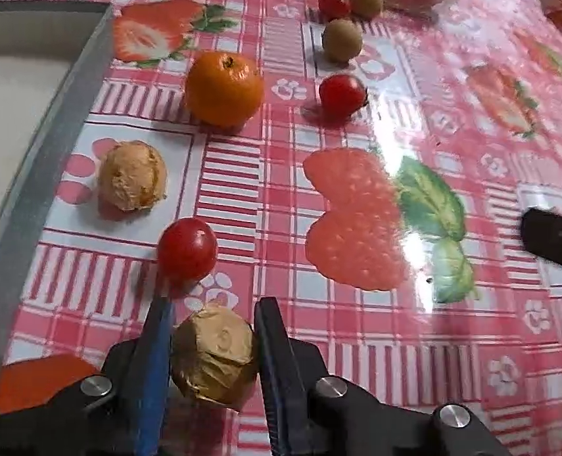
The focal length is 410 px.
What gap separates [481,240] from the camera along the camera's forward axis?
0.19m

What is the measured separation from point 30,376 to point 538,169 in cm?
29.6

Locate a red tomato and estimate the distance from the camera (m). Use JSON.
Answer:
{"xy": [188, 248], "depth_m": 0.133}

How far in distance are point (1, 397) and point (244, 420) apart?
3.29 inches

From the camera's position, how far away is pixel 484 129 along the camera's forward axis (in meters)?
0.24

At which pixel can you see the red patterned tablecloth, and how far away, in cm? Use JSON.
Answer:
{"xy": [442, 125], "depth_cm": 22.7}

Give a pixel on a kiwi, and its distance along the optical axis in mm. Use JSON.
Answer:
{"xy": [340, 40], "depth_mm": 225}

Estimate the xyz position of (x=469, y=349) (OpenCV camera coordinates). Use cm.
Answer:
(8.1, 5.1, 15.4)

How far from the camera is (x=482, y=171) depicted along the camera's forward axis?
214 millimetres

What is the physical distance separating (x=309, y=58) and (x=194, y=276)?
0.535ft

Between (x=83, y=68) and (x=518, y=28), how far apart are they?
1.518 feet

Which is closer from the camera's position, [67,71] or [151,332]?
[151,332]

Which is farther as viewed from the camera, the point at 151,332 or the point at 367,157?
the point at 367,157

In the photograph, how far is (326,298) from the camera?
153 millimetres

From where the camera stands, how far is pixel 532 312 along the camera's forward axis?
0.17m

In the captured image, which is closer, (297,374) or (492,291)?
(297,374)

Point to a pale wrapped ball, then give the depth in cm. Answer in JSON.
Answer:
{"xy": [133, 175], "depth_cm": 14.1}

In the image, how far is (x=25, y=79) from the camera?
17.5 cm

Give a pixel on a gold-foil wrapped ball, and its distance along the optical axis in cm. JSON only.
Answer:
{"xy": [215, 361], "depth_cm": 9.7}

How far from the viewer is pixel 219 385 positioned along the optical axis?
97 mm

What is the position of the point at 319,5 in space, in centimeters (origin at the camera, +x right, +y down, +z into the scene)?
(3.3, -16.1, 26.5)

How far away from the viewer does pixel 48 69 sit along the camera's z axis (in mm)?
182
